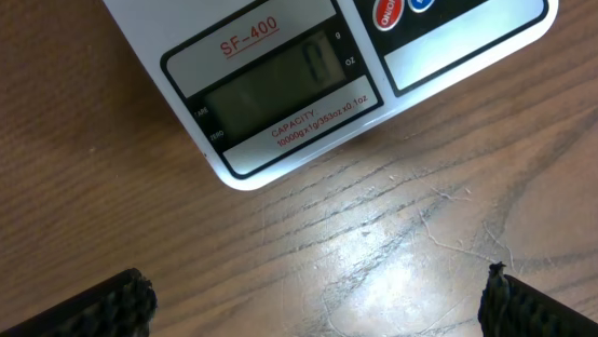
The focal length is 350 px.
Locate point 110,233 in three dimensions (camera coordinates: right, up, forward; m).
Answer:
(-0.090, -0.031, 0.171)

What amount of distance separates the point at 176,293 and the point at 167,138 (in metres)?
0.078

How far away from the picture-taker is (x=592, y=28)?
0.145 metres

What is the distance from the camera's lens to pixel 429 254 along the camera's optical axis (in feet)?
0.560

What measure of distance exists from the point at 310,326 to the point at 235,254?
0.181 feet

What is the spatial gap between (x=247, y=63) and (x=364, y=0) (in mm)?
49

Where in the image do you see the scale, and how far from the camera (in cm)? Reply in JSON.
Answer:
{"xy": [280, 79], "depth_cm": 13.5}

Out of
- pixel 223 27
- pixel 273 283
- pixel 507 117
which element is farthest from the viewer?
pixel 273 283

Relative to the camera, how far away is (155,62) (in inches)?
5.19

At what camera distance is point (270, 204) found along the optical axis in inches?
6.56

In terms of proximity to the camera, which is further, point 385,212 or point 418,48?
point 385,212

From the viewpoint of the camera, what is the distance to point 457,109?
0.155 metres

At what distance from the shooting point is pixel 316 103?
0.138 m

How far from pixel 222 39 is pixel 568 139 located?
160 mm

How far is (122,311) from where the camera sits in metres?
0.088

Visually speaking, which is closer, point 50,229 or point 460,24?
point 460,24

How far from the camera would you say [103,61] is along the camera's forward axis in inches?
6.06

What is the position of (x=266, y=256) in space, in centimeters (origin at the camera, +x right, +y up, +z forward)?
(-1.6, -4.3, 17.3)
